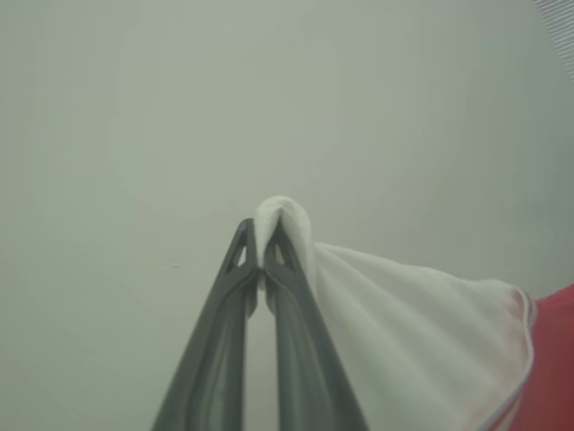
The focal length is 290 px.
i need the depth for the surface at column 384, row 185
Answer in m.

0.514 m

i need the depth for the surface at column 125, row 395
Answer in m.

0.314 m

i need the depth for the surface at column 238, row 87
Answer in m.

0.394 m

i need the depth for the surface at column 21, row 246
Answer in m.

0.291 m

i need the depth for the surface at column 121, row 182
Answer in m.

0.325 m

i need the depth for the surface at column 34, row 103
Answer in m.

0.305 m

